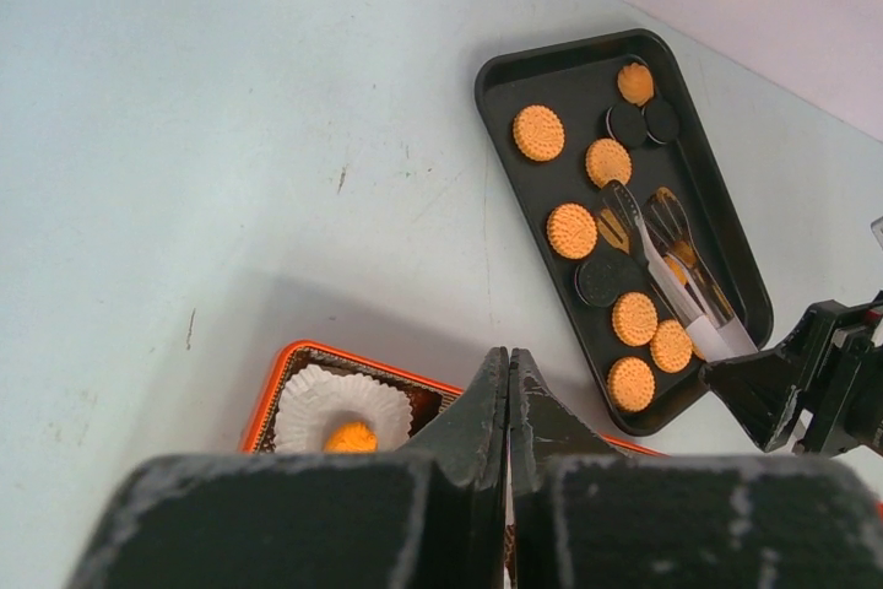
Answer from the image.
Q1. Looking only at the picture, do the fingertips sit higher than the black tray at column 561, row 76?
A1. No.

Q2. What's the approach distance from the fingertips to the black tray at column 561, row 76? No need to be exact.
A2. 383 mm.

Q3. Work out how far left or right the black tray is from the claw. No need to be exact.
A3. Right: 45 mm.

